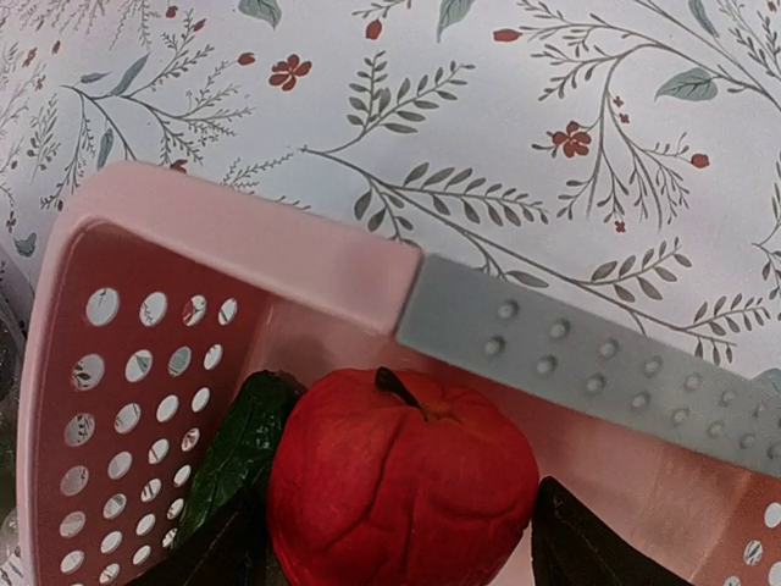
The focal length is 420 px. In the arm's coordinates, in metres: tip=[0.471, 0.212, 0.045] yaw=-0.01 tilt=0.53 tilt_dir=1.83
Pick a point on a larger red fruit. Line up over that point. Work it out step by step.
Larger red fruit: pixel (405, 481)
Going straight down, the gripper lands at: (397, 502)
Gap right in the picture ~ 0.006 m
Gap up in the picture ~ 0.017 m
Picture right, in the arm's axes = (cos(yaw), sin(yaw)) = (cos(-0.01), sin(-0.01)) = (1.000, -0.010)
Picture up, in the arm's axes = (-sin(yaw), cos(yaw)) = (0.010, 1.000)
Move = gap right * picture right + gap up * picture up = 0.006 * (1.000, -0.010) + 0.017 * (0.010, 1.000) = (0.006, 0.017) m
Target = tip + move = (0.471, 0.212) + (0.006, 0.017) = (0.477, 0.229) m
Length of the move = sqrt(0.006**2 + 0.017**2) = 0.018 m
Already lined up (within 0.02 m)? 0.018 < 0.02, so yes
